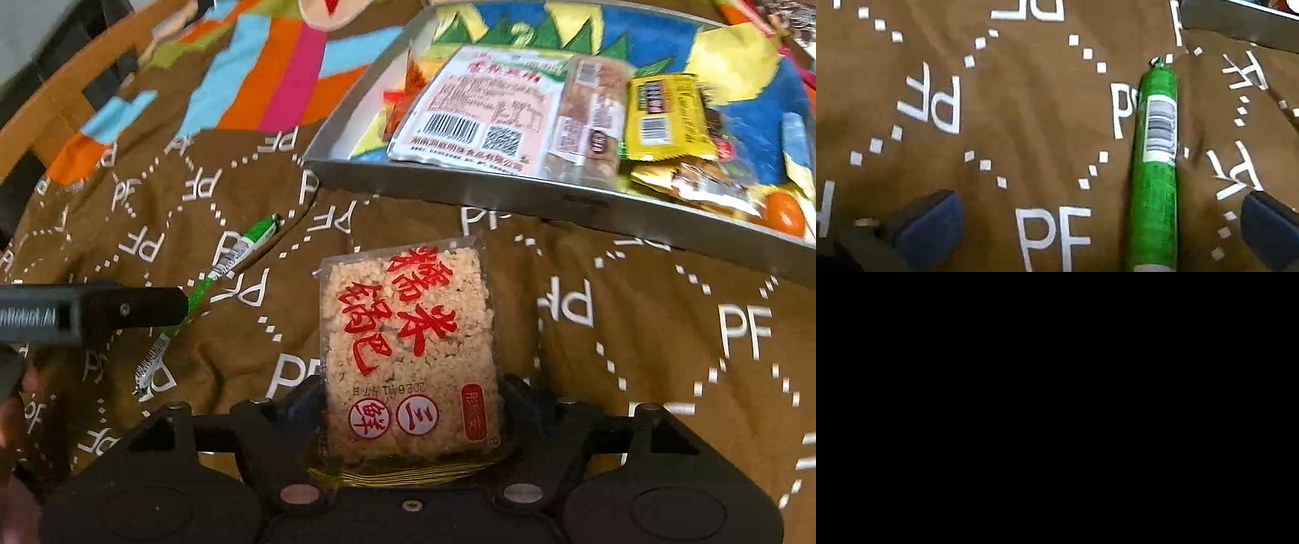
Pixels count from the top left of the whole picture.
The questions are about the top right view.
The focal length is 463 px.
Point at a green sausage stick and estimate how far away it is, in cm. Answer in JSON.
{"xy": [1153, 188], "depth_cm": 17.8}
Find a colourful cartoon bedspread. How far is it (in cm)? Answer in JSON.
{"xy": [910, 26], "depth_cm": 17.4}
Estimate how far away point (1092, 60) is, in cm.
20.7
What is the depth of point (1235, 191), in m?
0.180
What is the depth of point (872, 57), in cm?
15.7
